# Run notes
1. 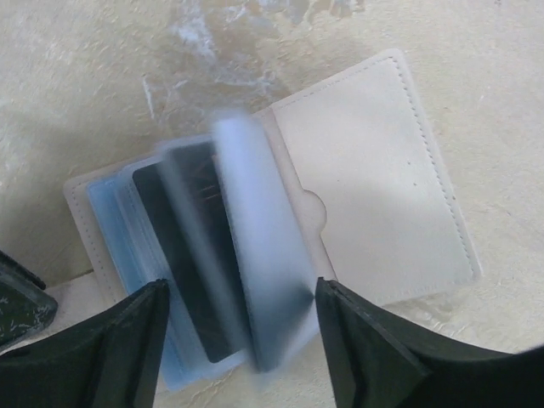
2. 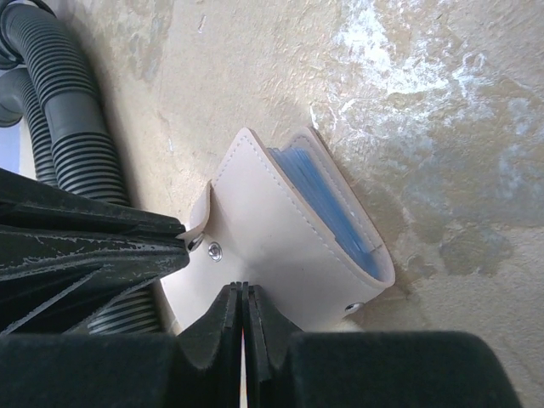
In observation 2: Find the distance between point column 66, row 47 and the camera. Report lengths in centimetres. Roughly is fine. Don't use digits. thirty centimetres
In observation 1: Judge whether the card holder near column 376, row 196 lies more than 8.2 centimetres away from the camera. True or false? true
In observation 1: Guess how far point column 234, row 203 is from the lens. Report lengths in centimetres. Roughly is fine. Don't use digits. thirteen centimetres
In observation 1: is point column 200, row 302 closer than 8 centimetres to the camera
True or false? false
